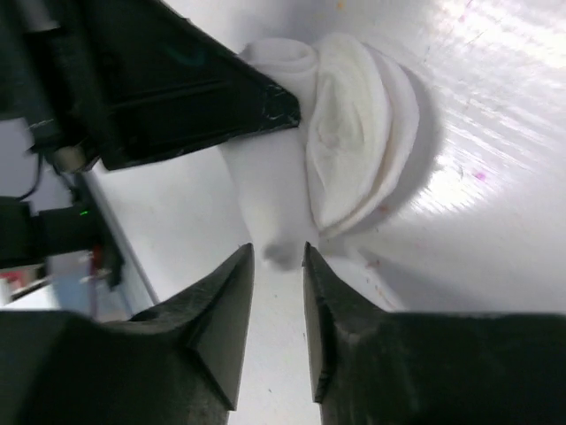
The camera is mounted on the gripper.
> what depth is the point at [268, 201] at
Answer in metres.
0.170 m
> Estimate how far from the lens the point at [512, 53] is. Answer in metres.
0.114 m
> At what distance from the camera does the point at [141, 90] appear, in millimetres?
134 mm
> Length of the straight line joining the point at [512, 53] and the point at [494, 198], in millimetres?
49 mm
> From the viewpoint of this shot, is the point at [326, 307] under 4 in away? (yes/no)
Yes
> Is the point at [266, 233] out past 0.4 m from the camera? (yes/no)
No
